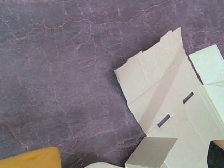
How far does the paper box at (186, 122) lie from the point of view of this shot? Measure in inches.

Around 9.6 in

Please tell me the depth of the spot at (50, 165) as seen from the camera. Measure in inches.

Around 3.5 in

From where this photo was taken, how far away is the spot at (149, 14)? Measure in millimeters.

Around 232 mm

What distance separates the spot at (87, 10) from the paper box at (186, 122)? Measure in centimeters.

Around 17.1 cm

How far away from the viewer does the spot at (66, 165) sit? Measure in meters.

Around 0.190 m

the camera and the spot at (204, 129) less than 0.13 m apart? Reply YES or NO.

NO

